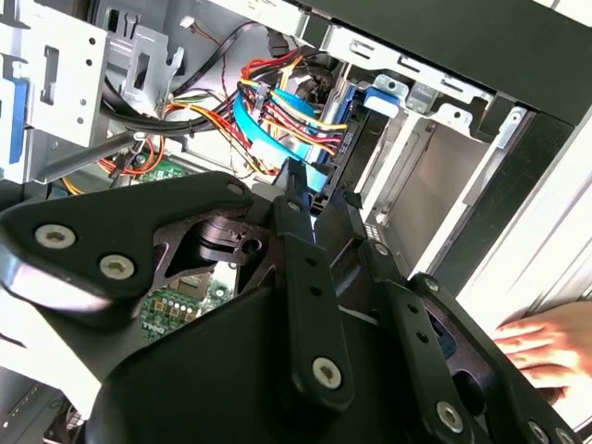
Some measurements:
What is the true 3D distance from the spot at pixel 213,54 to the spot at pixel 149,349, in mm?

Approx. 323mm.

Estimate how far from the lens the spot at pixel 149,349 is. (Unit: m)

Approx. 0.062m.

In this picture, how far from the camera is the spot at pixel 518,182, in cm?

Approx. 18.0cm.

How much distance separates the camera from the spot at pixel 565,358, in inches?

Approx. 14.5in.

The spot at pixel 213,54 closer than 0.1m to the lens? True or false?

False.

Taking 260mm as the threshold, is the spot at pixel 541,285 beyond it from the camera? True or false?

True.

